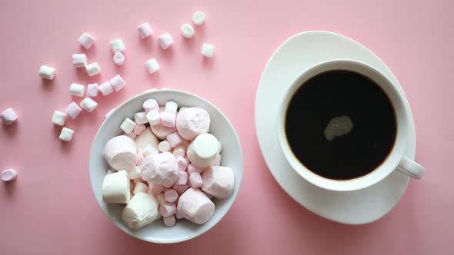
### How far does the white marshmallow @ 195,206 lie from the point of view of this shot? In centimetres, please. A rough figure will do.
43 centimetres

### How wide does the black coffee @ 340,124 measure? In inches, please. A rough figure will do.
3 inches

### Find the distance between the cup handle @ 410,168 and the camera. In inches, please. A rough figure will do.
17 inches

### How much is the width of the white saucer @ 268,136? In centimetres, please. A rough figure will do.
13 centimetres

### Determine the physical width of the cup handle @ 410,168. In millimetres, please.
12 millimetres

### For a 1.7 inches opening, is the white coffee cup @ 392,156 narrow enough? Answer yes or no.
no

